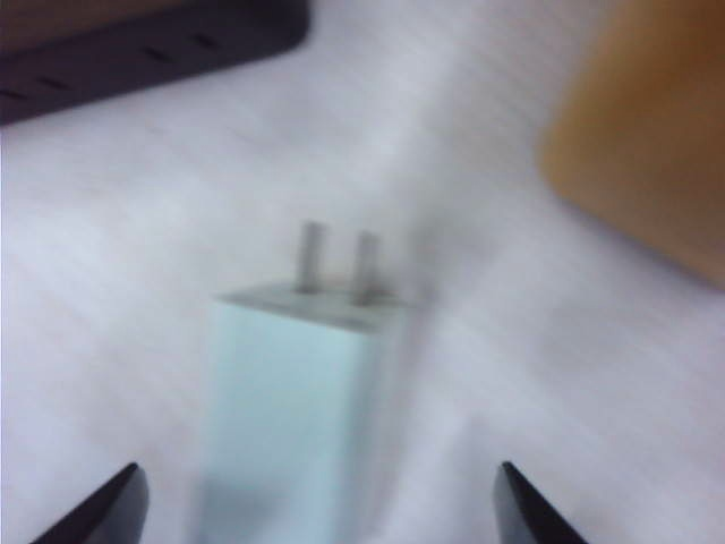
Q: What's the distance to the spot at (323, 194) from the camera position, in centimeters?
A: around 13.6 cm
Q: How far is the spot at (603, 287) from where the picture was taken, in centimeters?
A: around 12.3 cm
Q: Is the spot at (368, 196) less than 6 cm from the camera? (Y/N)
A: N
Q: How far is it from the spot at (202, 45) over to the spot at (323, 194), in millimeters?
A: around 45 mm
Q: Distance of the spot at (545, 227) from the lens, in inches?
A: around 4.9 in
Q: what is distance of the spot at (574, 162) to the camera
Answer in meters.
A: around 0.121 m
